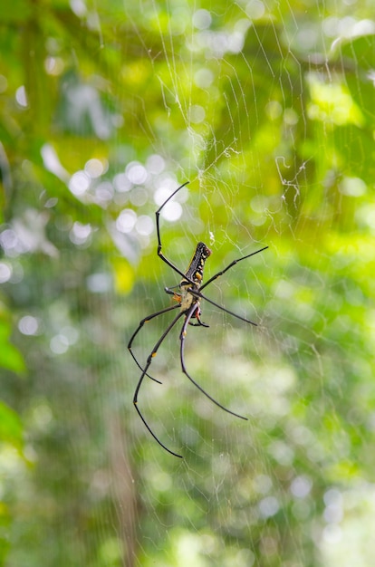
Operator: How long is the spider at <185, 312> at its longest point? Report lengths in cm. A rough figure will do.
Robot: 15 cm
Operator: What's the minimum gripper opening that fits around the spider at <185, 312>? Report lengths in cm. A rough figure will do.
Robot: 6 cm
